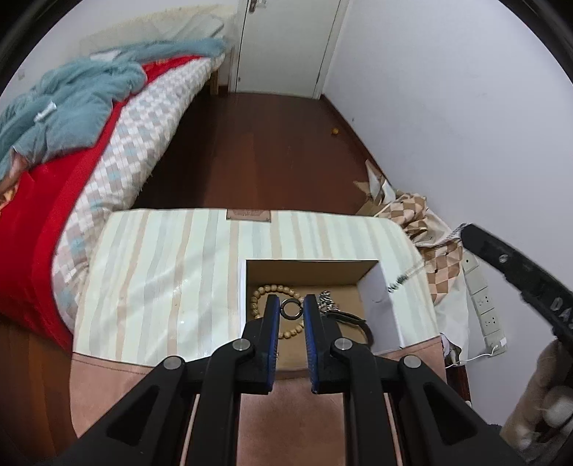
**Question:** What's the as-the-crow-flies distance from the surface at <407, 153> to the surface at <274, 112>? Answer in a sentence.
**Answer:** The surface at <407, 153> and the surface at <274, 112> sit about 111 cm from each other.

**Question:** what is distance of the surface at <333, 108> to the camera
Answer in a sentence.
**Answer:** The image puts the surface at <333, 108> at a depth of 179 cm.

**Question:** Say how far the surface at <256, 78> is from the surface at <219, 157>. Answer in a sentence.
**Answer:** The distance separating the surface at <256, 78> and the surface at <219, 157> is roughly 122 cm.

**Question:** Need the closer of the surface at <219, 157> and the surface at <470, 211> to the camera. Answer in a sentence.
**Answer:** For the surface at <219, 157> versus the surface at <470, 211>, closer to the camera is the surface at <470, 211>.

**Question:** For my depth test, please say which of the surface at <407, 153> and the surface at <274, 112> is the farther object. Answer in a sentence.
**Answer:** Comparing the surface at <274, 112> and the surface at <407, 153>, the more distant object is the surface at <274, 112>.

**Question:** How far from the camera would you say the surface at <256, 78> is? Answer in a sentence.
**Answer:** In camera coordinates, the surface at <256, 78> has a depth of 176 cm.

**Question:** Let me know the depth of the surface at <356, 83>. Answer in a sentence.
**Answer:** From the lens, the surface at <356, 83> is about 137 cm away.

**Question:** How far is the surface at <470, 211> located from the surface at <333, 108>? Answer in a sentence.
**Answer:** The vector from the surface at <470, 211> to the surface at <333, 108> has a length of 157 cm.

